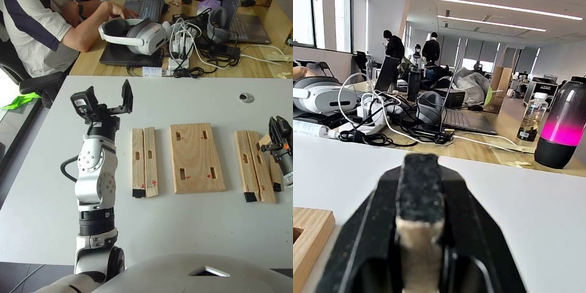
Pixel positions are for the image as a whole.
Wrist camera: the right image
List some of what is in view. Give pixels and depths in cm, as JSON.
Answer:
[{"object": "crossbar", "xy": [420, 255], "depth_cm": 6.1}]

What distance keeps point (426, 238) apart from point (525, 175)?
1.560 feet

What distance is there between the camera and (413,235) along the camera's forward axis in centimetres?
5.9

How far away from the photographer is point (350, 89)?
63.4 cm

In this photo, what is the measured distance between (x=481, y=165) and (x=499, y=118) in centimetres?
68.9

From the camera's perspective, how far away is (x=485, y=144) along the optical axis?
0.66 meters

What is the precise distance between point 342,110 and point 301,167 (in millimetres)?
301

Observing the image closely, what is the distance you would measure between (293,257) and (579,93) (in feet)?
2.08

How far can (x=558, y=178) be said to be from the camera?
1.621 ft

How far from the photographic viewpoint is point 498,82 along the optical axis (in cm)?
123.9

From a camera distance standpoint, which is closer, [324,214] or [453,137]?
[324,214]

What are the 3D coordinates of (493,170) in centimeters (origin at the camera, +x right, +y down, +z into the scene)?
(13.0, 5.8, 48.4)

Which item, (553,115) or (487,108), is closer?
(553,115)

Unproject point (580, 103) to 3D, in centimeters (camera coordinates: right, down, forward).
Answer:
(34.1, -10.3, 51.5)

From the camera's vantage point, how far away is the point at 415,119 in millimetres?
740

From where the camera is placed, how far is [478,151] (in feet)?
1.98

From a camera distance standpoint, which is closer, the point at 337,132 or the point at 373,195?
the point at 373,195

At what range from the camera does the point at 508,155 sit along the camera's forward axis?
606 millimetres
